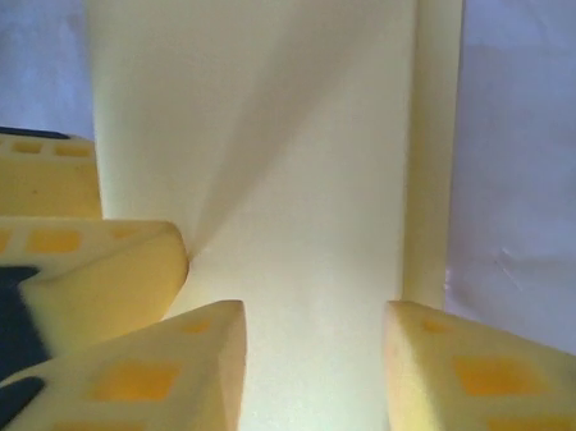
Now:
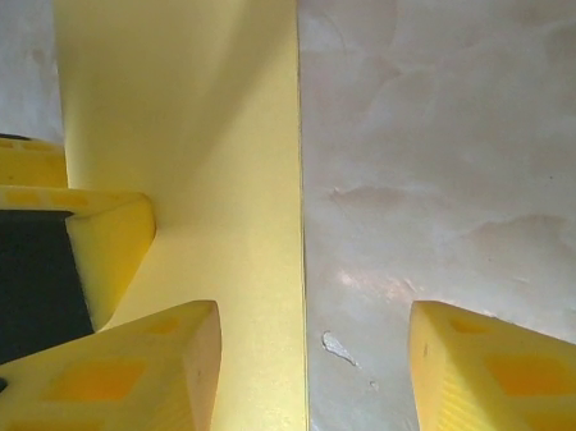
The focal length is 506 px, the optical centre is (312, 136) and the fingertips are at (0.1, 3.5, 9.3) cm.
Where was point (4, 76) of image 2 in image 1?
[35, 44]
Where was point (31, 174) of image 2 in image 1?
[57, 188]
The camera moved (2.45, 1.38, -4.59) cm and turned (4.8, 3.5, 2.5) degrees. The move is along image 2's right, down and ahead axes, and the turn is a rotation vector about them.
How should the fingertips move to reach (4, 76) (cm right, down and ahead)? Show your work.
In image 1: (35, 44)
Lens distortion: small
Without the rotation = (35, 44) rotated by (-4.8, -3.5, -2.5) degrees = (-6, 98)
Parallax in y = 98 − 76 = 22 px
Pixels from centre = 98 − 136 = -38 px
Depth = (focal length × move down − pixels from centre × move ahead) / parallax = (506 × 1.38 − (-38) × (-4.59)) / 22 = (698.28 − 174.42) / 22 = 523.86 / 22 = 23.8 cm
Right of the camera ≈ -14.7 cm
Down from the camera ≈ -2.9 cm
Offset = (right, down, depth) − fingertips = (-14.7, -2.9, 23.8) − (0.1, 3.5, 9.3) = (-14.8, -6.4, 14.5) cm
Between the fingers? no
